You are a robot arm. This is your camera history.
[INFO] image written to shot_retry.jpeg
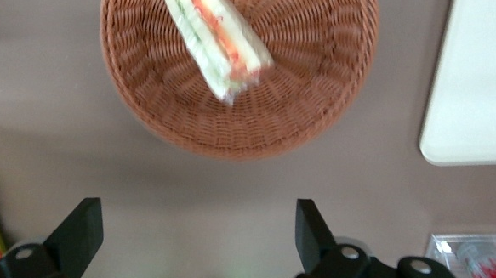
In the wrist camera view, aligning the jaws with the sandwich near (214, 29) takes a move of zero centimetres right and nine centimetres up.
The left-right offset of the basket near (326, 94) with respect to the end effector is thirteen centimetres right.
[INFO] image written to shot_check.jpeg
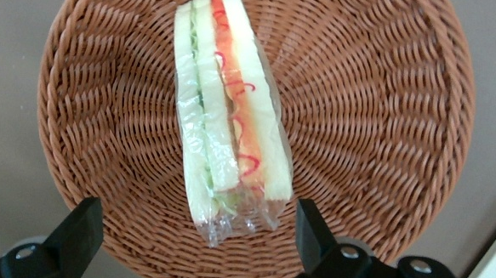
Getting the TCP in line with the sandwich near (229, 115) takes one centimetre right and four centimetres up.
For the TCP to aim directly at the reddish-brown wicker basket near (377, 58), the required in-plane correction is thirteen centimetres right and seven centimetres up.
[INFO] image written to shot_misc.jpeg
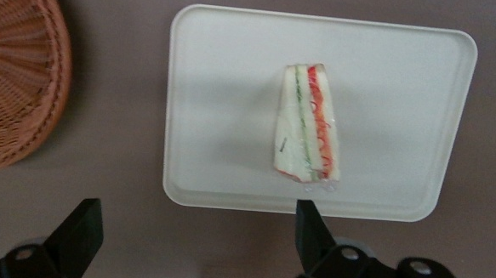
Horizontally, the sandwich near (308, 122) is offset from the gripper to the right.
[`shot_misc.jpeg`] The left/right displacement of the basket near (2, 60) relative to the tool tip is twenty-six centimetres left.
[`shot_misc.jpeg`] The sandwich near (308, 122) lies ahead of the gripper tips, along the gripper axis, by twenty-one centimetres.
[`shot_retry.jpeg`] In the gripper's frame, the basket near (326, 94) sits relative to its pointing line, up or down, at two centimetres up.
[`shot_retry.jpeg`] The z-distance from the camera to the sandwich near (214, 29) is thirty centimetres.
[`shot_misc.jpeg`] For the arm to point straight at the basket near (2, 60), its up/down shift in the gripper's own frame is six centimetres up.
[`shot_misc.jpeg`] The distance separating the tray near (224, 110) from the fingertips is twenty-seven centimetres.
